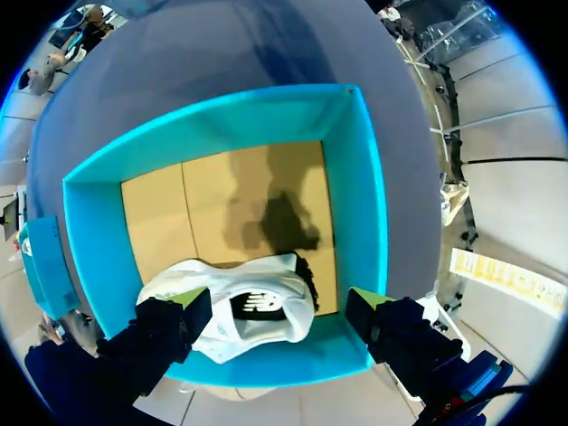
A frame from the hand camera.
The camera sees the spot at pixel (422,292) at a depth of 0.300m.
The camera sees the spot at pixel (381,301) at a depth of 0.081m.
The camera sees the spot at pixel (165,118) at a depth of 0.124m.
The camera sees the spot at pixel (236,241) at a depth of 0.273m.
